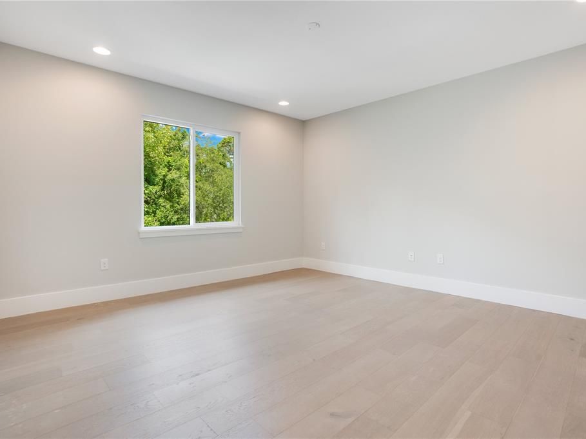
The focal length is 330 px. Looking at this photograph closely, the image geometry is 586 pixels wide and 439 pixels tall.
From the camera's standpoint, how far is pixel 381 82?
3803 millimetres

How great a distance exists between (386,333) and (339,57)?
2.57 m

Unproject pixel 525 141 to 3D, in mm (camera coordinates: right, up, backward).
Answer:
(2364, 789, -3258)

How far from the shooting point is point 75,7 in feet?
8.00

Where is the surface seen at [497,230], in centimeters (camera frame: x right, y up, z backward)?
(221, -11, -347)

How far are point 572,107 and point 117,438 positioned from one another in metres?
4.23

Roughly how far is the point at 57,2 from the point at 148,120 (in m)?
1.60

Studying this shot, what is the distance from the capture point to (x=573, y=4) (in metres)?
2.31

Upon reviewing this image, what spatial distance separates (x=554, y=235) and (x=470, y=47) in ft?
6.44

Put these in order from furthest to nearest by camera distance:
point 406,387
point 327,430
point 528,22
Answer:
1. point 528,22
2. point 406,387
3. point 327,430

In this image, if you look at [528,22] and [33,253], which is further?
[33,253]

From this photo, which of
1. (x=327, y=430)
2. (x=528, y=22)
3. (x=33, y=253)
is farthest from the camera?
(x=33, y=253)

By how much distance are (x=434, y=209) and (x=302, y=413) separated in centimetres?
310

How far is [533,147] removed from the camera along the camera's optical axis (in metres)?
3.21

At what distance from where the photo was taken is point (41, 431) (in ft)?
4.91

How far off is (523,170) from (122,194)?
4276 millimetres

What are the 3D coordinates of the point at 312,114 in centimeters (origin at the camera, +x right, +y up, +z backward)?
(32, 167, -519)

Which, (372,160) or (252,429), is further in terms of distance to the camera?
(372,160)

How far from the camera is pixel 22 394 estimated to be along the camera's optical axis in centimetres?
179

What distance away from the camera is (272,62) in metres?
3.28

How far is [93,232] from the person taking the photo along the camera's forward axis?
3.48 metres

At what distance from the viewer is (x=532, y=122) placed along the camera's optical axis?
127 inches
